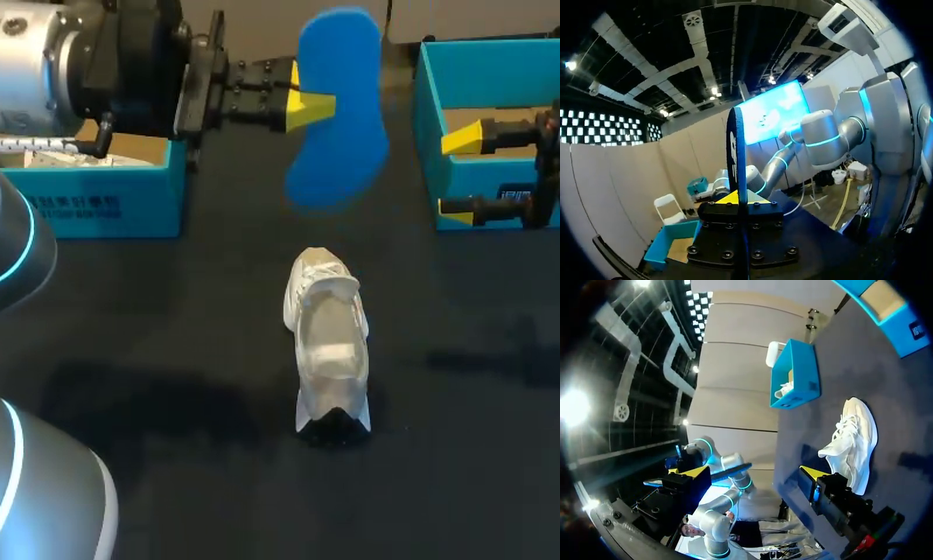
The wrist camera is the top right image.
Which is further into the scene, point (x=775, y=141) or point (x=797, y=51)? point (x=797, y=51)
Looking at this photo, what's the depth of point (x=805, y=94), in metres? around 2.12 m
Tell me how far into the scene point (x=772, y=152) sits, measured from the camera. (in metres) around 2.13 m
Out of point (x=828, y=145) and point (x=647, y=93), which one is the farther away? point (x=647, y=93)
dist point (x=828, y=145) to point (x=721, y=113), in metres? around 2.10 m
